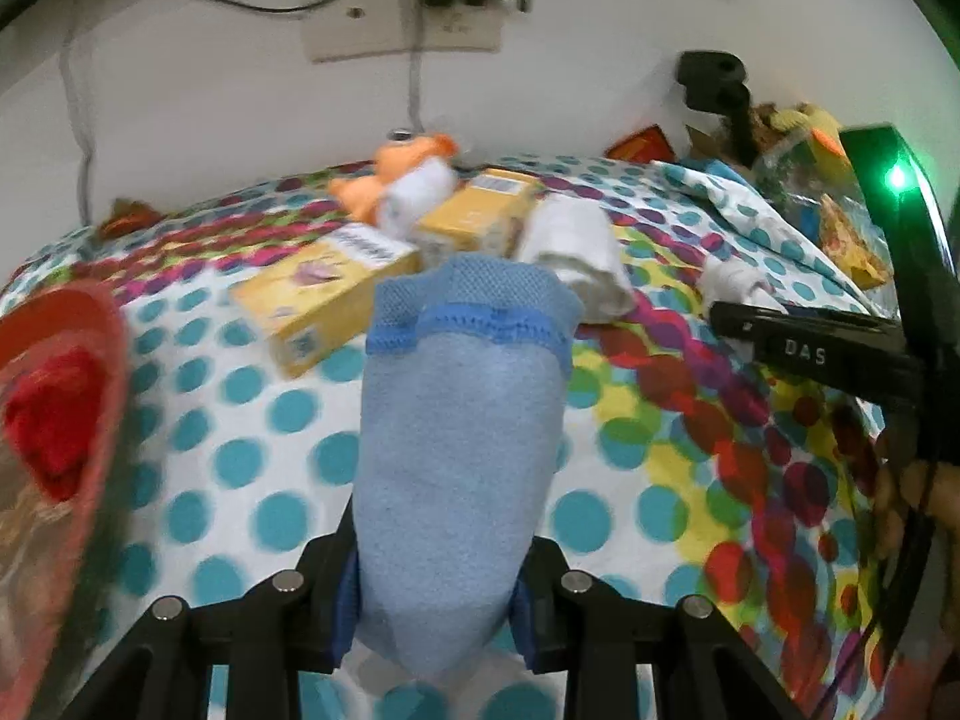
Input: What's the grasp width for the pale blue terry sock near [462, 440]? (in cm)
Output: It measures about 5 cm.
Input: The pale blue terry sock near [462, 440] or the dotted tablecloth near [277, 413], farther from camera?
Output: The dotted tablecloth is the farther one.
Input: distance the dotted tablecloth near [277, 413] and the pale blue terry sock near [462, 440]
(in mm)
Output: It's about 115 mm.
